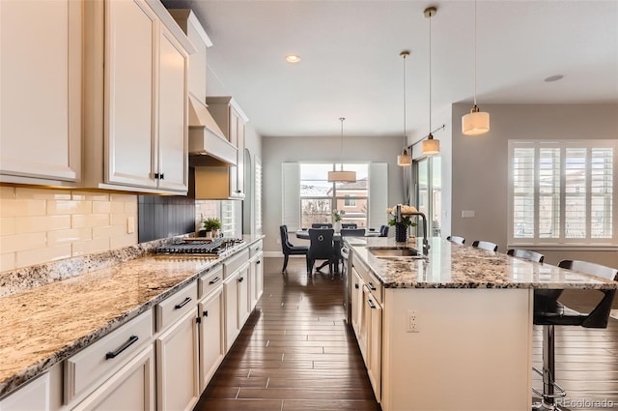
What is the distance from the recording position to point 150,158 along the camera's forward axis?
5.89 ft

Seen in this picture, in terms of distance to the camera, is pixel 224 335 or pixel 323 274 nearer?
pixel 224 335

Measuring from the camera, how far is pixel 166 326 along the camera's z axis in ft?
4.85

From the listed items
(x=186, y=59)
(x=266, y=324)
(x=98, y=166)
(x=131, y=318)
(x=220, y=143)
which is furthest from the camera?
(x=266, y=324)

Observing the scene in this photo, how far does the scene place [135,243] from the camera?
89.0 inches

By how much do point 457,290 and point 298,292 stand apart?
313 cm

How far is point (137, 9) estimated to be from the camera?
5.46ft

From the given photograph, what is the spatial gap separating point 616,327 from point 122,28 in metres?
5.00

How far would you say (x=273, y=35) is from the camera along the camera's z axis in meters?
2.96

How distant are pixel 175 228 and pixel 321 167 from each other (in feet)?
17.1

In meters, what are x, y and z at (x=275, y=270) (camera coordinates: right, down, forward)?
(-0.64, 1.25, 6.07)

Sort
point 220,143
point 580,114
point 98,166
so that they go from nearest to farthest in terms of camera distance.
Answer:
point 98,166
point 220,143
point 580,114

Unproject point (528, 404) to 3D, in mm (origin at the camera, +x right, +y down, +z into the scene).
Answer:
(1161, 1051, 1663)

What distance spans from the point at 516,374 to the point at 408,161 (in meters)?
3.45

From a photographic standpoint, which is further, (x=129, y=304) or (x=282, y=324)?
(x=282, y=324)

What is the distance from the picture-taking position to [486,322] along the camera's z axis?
65.6 inches

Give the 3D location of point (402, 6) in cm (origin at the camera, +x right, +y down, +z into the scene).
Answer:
(75, -161, 254)

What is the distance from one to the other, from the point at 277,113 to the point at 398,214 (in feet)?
10.8

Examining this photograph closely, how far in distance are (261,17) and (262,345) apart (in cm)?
288

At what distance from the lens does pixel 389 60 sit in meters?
3.52

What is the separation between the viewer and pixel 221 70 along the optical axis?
3.75 m

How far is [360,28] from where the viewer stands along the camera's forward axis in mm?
2855

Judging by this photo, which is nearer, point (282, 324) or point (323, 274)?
point (282, 324)
